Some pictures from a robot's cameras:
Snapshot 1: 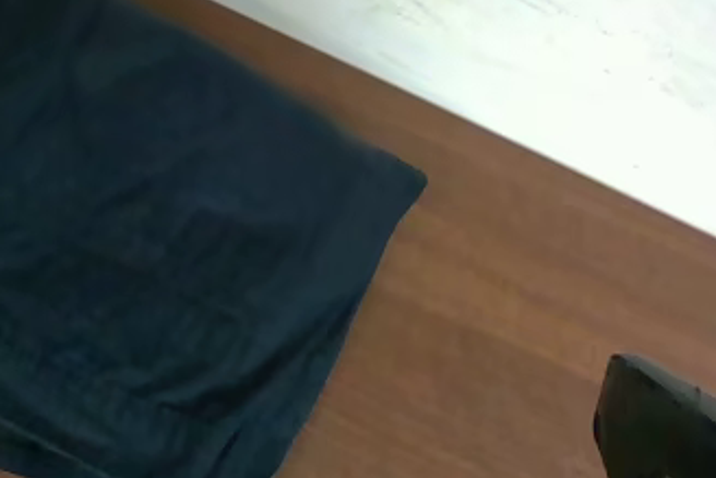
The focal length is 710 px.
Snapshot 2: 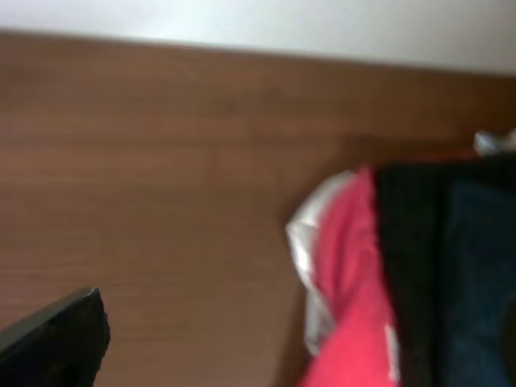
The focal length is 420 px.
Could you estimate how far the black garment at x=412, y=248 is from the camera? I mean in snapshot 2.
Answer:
~382 mm
